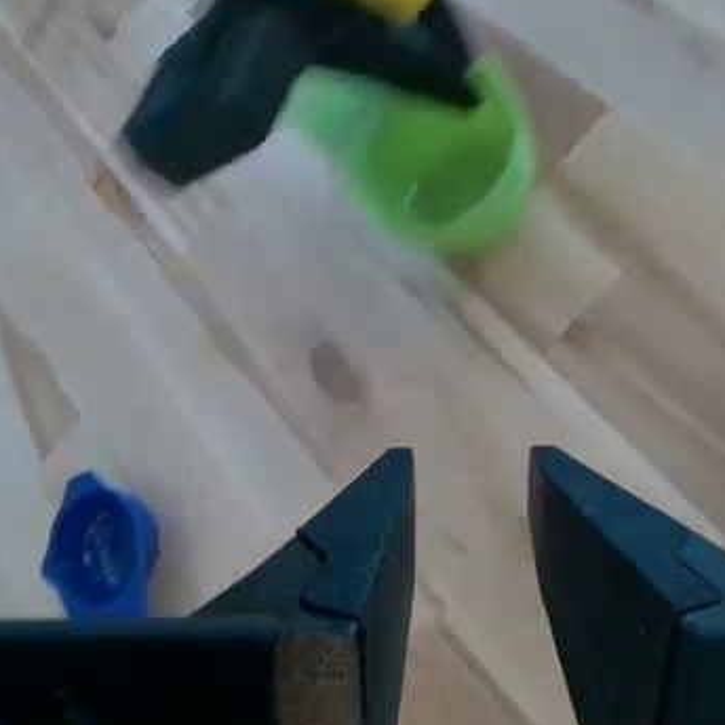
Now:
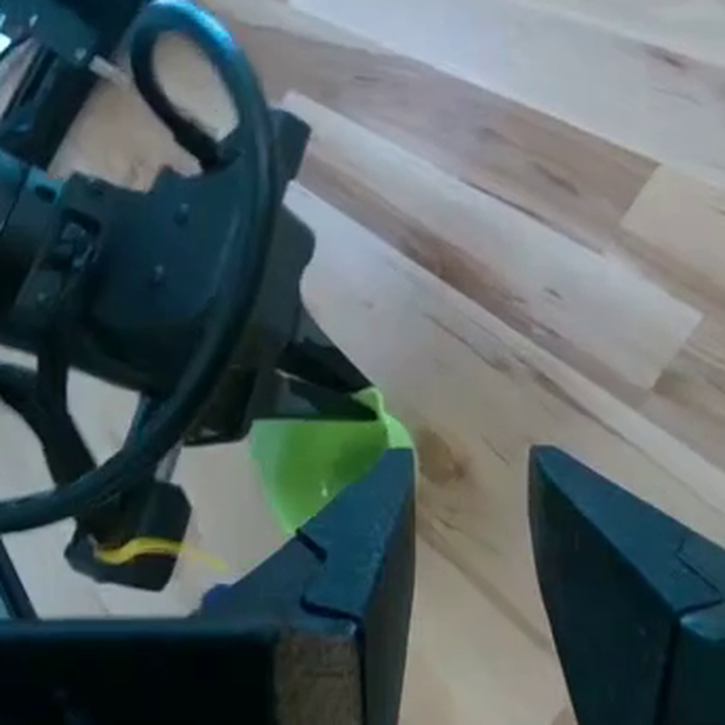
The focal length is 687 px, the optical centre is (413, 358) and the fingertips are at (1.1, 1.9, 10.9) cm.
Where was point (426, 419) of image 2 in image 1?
[331, 334]
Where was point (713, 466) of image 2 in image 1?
[603, 420]
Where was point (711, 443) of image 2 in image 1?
[605, 398]
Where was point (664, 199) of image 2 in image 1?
[608, 144]
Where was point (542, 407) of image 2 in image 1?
[449, 339]
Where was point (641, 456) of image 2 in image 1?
[538, 402]
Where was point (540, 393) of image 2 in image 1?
[449, 323]
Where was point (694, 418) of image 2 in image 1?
[594, 370]
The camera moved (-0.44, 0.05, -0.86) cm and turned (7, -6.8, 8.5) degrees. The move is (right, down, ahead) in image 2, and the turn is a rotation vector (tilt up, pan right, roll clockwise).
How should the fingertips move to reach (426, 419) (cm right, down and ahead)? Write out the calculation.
In image 1: (331, 334)
Lens distortion: small
With the camera's turn undone = (331, 334) rotated by (-7, 6.8, -8.5) degrees = (416, 424)
Disparity in x = 416 − 426 = -10 px
Pixels from centre = 416 − 413 = 3 px
Depth = (focal length × move right − pixels from centre × move ahead) / disparity = (687 × (-0.44) − 3 × (-0.86)) / (-10) = (-302.28 − (-2.58)) / (-10) = -299.7 / (-10) = 30.0 cm
Right of the camera = (x − centre x) × depth / focal length = (426 − 413) × 30.0 / 687 = 0.6 cm
Down from the camera = (y − centre y) × depth / focal length = (419 − 358) × 30.0 / 687 = 2.7 cm
Offset = (right, down, depth) − fingertips = (0.6, 2.7, 30.0) − (1.1, 1.9, 10.9) = (-0.5, 0.8, 19.1) cm
Between the fingers? no
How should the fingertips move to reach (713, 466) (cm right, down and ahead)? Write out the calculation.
In image 1: (603, 420)
Lens distortion: small
With the camera's turn undone = (603, 420) rotated by (-7, 6.8, -8.5) degrees = (712, 473)
Disparity in y = 473 − 466 = 7 px, too small to triangulate
Estimated depth ≈ 24.0 cm
Right of the camera = (x − centre x) × depth / focal length = (713 − 413) × 24.0 / 687 = 10.5 cm
Down from the camera = (y − centre y) × depth / focal length = (466 − 358) × 24.0 / 687 = 3.8 cm
Offset = (right, down, depth) − fingertips = (10.5, 3.8, 24.0) − (1.1, 1.9, 10.9) = (9.4, 1.9, 13.1) cm
Between the fingers? no
